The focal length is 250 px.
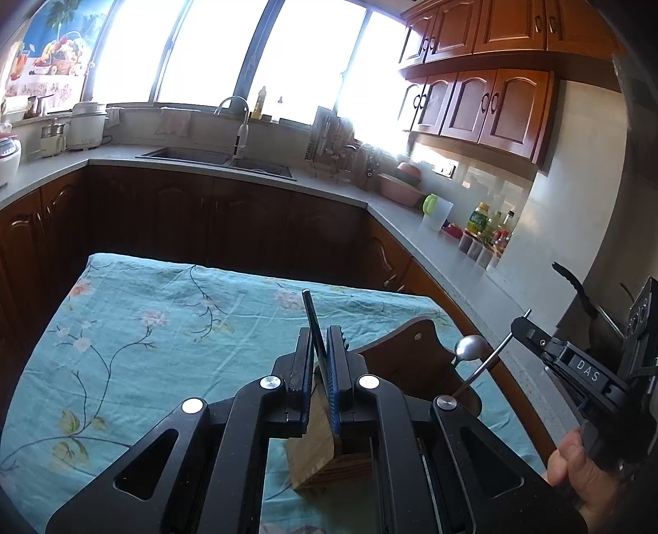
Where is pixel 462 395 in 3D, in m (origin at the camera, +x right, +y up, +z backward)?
(0.131, -0.113, -0.180)

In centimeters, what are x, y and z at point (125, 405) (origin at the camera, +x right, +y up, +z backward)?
(-20.6, -14.6, -18.6)

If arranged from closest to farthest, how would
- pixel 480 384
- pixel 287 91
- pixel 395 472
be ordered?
pixel 395 472
pixel 480 384
pixel 287 91

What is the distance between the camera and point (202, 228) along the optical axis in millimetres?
1071

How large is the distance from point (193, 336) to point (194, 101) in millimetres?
1730

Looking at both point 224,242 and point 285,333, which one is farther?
point 224,242

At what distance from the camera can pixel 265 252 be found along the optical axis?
1197 mm

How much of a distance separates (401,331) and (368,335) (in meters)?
0.26

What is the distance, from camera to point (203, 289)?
15.41 inches

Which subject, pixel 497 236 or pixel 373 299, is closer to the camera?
pixel 373 299

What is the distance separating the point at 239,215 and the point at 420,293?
2.664ft

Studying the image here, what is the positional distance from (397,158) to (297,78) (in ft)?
2.92

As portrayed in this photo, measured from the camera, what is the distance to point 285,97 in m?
1.41

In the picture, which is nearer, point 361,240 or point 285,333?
point 285,333

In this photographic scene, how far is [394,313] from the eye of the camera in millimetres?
494

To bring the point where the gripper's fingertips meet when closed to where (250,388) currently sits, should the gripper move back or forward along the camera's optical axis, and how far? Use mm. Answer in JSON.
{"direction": "back", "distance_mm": 60}

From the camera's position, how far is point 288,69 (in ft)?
4.31

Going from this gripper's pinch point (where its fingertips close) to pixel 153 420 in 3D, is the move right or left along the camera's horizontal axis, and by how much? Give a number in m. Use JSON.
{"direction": "left", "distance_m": 0.170}

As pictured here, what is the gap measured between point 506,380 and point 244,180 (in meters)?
1.12

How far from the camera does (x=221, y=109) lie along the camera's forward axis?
124.9 cm

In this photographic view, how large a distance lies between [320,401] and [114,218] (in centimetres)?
130.3

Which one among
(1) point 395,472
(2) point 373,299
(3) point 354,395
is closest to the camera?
(1) point 395,472

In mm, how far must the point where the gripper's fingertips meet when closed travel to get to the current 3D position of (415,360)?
101

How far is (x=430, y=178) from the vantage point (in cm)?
150.7

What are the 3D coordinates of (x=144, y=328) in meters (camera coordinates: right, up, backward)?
(-0.235, -0.081, -0.283)

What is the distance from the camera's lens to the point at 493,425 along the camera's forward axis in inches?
11.14

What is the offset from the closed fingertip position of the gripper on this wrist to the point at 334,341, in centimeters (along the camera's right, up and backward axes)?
(0.8, 0.3, 2.3)
